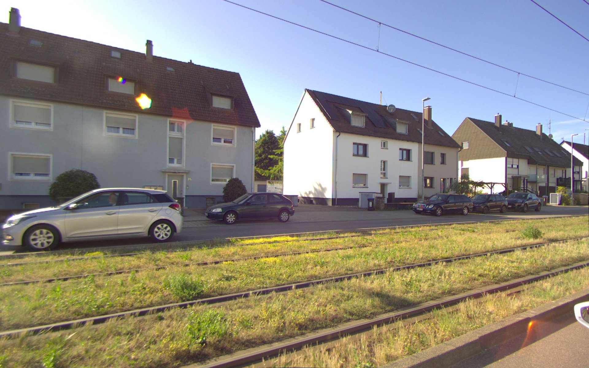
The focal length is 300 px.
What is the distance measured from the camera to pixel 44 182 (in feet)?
56.6

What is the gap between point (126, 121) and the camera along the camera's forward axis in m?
19.7

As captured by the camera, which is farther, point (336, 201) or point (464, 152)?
point (464, 152)

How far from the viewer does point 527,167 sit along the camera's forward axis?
45.5m

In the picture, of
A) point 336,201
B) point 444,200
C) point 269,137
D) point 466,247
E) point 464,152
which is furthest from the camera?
point 269,137

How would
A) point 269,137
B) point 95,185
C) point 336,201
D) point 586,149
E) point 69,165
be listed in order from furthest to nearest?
1. point 586,149
2. point 269,137
3. point 336,201
4. point 69,165
5. point 95,185

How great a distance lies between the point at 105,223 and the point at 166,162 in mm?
13731

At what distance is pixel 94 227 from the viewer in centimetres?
749

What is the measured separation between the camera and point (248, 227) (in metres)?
12.3

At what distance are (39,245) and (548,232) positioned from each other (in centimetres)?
1547

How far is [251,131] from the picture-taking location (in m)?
23.5

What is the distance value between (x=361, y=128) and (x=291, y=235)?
882 inches

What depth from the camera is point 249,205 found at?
13614mm

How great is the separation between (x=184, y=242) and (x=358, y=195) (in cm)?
1791

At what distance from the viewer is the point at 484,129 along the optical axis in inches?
1807

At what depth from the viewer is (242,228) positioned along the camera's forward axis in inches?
478

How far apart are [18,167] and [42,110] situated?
3387 millimetres

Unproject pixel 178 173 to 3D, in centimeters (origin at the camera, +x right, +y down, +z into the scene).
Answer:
(-820, -84, 2099)

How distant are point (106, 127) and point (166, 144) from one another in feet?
11.8

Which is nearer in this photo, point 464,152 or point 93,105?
point 93,105

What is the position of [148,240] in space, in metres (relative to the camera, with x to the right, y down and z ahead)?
(-4.26, 1.51, 8.69)

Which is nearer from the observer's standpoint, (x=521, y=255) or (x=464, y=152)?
(x=521, y=255)

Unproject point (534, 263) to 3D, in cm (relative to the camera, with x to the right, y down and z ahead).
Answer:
(482, 151, 611)
